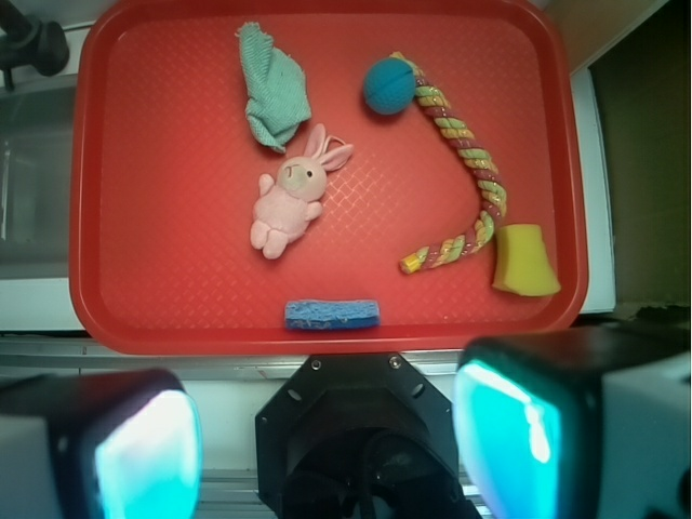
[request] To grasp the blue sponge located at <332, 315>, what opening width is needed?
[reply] 0.8 inches
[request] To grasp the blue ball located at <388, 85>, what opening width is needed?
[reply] 1.5 inches
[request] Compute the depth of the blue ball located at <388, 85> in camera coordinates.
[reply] 10.3 inches
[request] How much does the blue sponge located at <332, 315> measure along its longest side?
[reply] 2.7 inches
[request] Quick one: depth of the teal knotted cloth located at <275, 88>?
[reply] 9.9 inches
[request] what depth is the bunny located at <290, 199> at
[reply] 10.0 inches
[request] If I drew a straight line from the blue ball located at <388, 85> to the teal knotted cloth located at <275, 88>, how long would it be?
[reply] 3.3 inches
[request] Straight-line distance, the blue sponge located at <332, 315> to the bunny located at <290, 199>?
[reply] 3.5 inches
